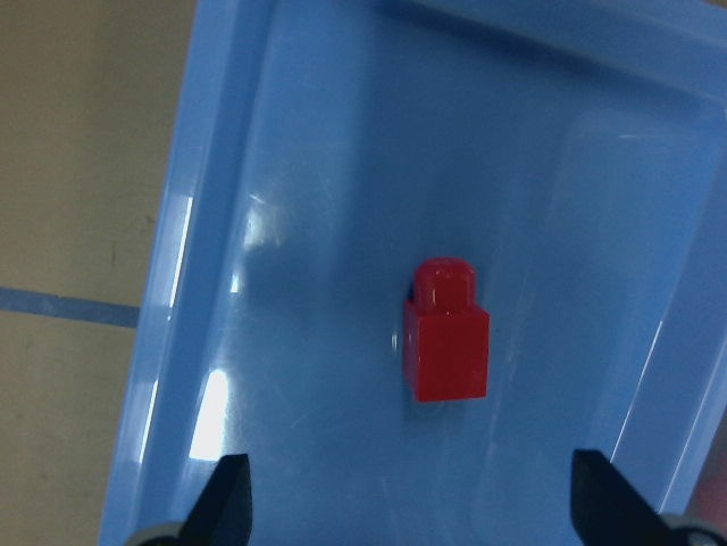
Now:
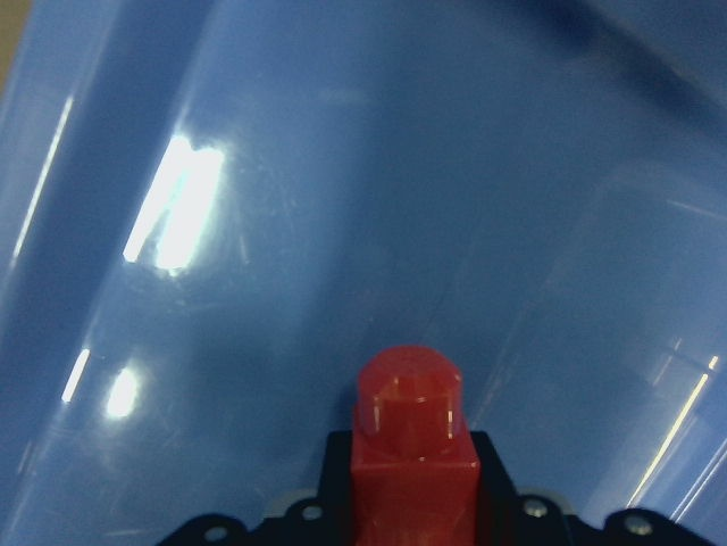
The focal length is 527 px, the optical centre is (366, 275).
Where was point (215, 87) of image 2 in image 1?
[222, 124]
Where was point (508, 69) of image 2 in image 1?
[441, 86]
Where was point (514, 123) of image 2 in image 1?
[451, 125]
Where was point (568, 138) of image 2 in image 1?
[496, 131]
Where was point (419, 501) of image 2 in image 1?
on the gripper
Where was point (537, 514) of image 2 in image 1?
on the gripper
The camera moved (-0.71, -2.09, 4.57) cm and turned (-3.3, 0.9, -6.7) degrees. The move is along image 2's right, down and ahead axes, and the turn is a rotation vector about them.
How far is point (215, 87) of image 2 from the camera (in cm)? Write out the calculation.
Match in image 1: (222, 124)
Lens distortion: small
Corrected for the turn = (222, 124) rotated by (3.3, -0.9, 6.7) degrees = (231, 73)
Shift in x = 231 - 215 = 16 px
Pixels from centre = 231 - 366 = -135 px
Depth = (focal length * move right - pixels from centre * move ahead) / shift = (527 * (-0.71) - (-135) * 4.57) / 16 = (-374.17 - (-616.95)) / 16 = 242.78 / 16 = 15.2 cm
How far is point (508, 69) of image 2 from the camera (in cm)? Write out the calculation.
Match in image 1: (441, 86)
Lens distortion: small
Corrected for the turn = (441, 86) rotated by (3.3, -0.9, 6.7) degrees = (458, 61)
Shift in x = 458 - 508 = -50 px
Pixels from centre = 458 - 366 = 92 px
Depth = (focal length * move right - pixels from centre * move ahead) / shift = (527 * (-0.71) - 92 * 4.57) / (-50) = (-374.17 - 420.44) / (-50) = -794.61 / (-50) = 15.9 cm
